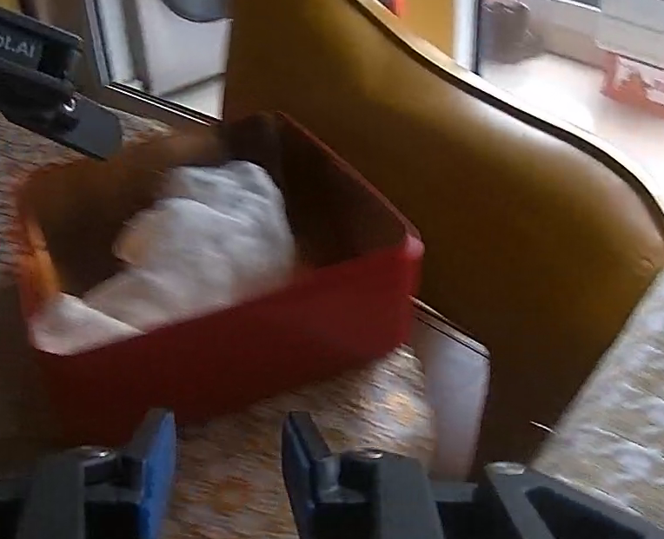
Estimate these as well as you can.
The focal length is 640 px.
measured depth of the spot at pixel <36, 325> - 255 millimeters
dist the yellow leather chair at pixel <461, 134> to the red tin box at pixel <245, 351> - 426 millimeters
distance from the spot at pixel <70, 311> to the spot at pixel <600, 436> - 298 millimeters
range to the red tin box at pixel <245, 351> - 279 millimeters
